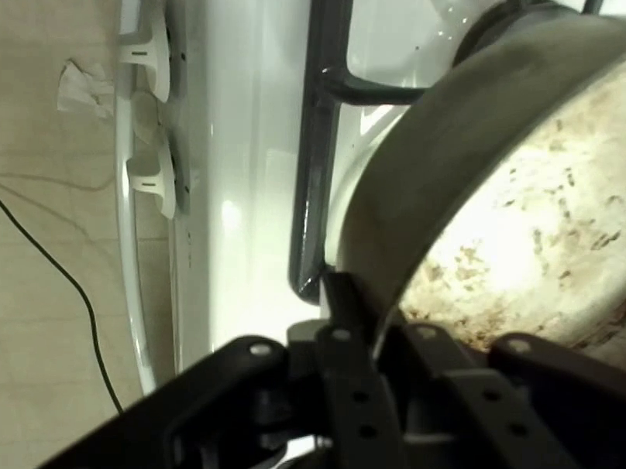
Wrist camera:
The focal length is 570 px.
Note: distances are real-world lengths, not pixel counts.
* **spatial distance the spot at (99, 1) to the spot at (321, 176):** 999 millimeters
* **far object the spot at (321, 176) vs the spot at (386, 446):** the spot at (321, 176)
* **lens-to-spot at (345, 83) distance:** 265 millimeters
* **the spot at (435, 214) depth (from camera):** 128 millimeters
